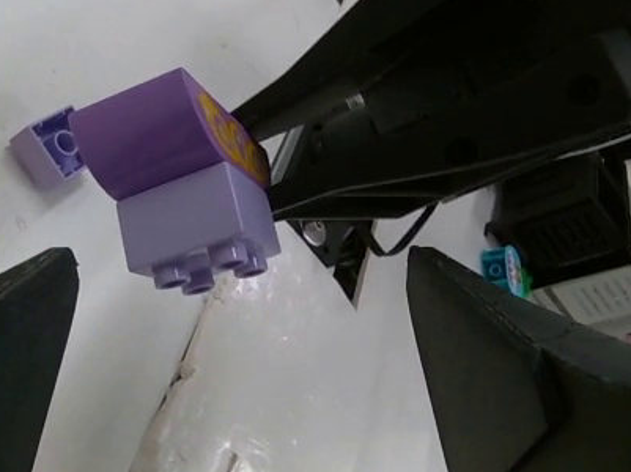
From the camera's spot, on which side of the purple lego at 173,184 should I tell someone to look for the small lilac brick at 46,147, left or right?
left

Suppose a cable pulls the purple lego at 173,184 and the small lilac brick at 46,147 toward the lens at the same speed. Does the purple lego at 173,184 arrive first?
yes

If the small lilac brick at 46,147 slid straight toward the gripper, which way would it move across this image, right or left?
right

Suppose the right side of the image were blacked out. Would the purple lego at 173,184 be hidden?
no

